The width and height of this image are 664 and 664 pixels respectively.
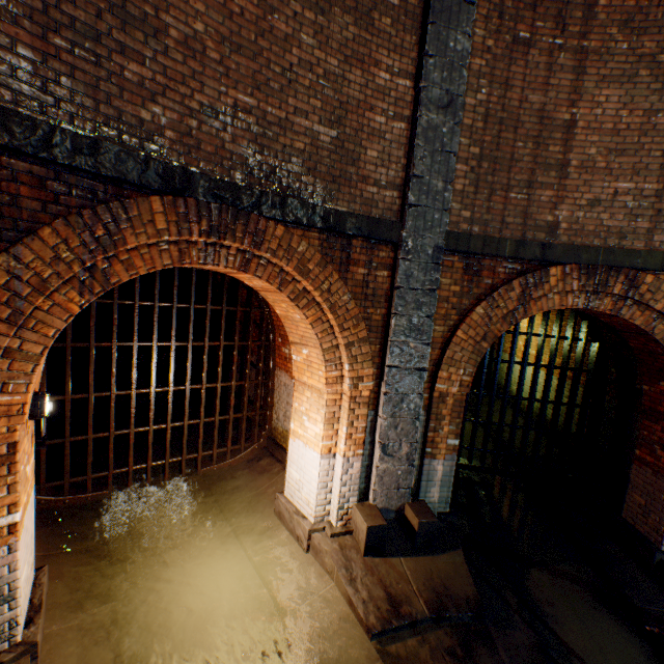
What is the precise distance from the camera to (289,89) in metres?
3.94

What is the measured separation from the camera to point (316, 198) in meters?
4.29

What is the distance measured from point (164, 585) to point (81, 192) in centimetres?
482

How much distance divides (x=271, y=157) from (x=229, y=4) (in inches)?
57.5

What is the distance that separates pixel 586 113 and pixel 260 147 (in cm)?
483

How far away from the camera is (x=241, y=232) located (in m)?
3.74

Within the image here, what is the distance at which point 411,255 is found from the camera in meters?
4.70

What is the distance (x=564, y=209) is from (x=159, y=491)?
8492 mm

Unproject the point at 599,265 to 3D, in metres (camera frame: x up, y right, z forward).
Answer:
(1.00, 3.99, 4.96)

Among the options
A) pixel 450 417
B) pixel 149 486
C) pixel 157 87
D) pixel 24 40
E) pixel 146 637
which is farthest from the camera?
pixel 149 486

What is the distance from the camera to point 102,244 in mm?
2939

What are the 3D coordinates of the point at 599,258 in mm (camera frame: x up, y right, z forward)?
(1100, 4017, 4992)

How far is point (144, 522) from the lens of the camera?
216 inches

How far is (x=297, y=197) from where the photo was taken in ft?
13.7

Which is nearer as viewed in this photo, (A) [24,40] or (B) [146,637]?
(A) [24,40]

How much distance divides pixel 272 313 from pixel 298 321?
2.55m

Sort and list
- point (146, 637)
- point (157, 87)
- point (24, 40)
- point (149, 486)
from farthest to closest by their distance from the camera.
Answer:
point (149, 486) > point (146, 637) > point (157, 87) > point (24, 40)

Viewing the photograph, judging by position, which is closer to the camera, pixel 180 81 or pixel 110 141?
pixel 110 141

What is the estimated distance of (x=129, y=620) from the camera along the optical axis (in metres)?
3.91

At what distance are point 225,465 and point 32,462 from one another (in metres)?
3.96

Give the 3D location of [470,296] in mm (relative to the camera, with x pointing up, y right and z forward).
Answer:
(558, 2159, 5176)

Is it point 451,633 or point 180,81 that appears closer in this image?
point 180,81

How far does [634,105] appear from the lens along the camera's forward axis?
15.8ft
